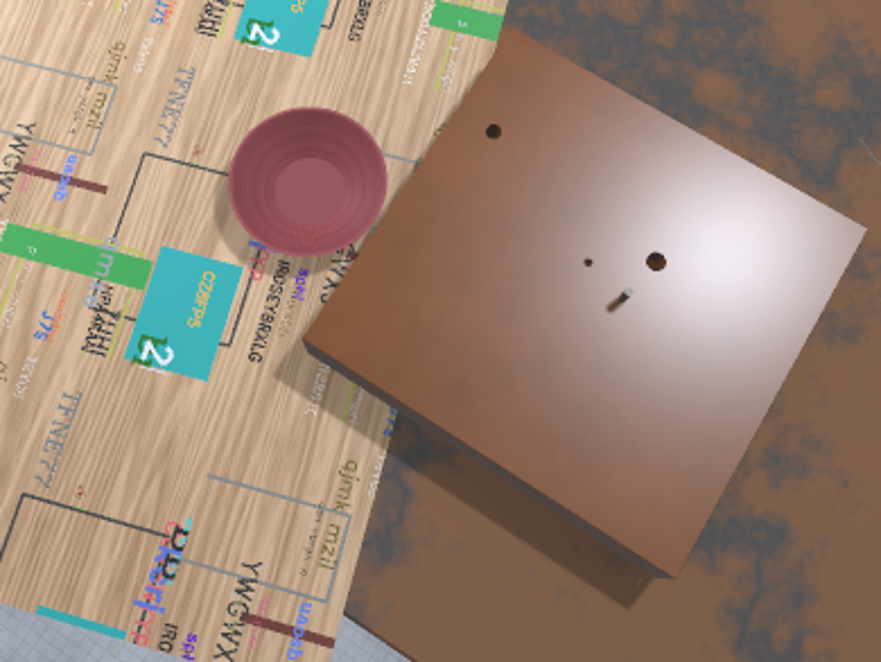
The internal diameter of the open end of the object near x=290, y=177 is 8 centimeters.
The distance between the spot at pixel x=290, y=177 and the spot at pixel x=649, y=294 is 20 centimeters.
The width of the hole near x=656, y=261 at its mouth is 1 centimeter.
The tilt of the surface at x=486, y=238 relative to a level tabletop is 0 deg.
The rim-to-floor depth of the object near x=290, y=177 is 2 centimeters.
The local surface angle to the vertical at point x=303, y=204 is 90 deg.
